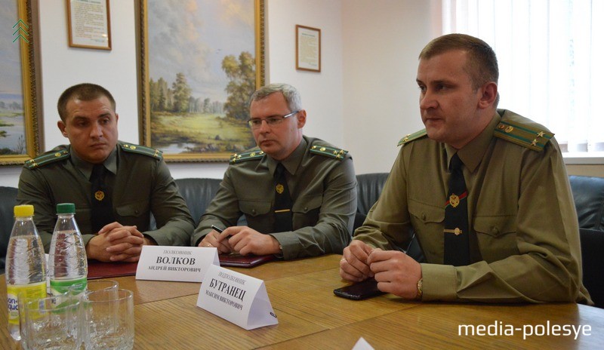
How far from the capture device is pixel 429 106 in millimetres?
1622

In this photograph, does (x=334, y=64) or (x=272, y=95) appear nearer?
(x=272, y=95)

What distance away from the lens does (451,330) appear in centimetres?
103

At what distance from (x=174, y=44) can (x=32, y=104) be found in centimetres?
116

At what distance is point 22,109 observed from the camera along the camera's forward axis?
3.12 m

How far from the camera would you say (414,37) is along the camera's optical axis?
4113 millimetres

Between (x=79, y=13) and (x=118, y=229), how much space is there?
2092mm

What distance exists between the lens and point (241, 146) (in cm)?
417

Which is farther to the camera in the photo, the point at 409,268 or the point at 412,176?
the point at 412,176

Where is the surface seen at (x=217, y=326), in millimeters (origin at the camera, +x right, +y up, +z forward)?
(-197, -351, 1097)

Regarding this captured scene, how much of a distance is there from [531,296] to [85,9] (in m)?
3.27

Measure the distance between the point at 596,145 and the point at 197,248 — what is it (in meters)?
2.55

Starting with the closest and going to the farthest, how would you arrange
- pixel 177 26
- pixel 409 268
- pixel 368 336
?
pixel 368 336 < pixel 409 268 < pixel 177 26

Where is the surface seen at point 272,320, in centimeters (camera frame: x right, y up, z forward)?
(-7, -33, 109)

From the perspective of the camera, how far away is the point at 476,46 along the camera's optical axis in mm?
1590

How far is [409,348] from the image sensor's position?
93cm

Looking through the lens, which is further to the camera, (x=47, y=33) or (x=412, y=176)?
(x=47, y=33)

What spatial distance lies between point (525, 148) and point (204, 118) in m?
2.91

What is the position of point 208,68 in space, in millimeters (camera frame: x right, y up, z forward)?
(-789, 897, 3969)

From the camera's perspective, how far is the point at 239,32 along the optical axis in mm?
4109

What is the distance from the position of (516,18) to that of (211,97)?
7.89ft

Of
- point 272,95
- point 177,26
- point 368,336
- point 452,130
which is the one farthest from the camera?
point 177,26

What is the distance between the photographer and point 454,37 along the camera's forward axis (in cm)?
159
